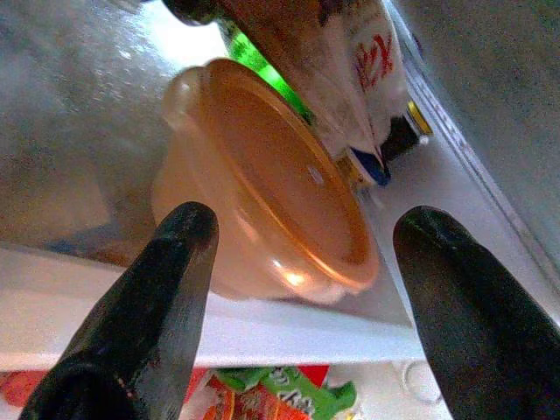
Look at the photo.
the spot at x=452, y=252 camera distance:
0.076 m
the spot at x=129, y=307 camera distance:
0.062 m
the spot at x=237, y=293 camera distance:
0.171 m
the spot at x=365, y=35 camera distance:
0.304 m
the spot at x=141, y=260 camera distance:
0.072 m
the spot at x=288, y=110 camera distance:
0.239 m
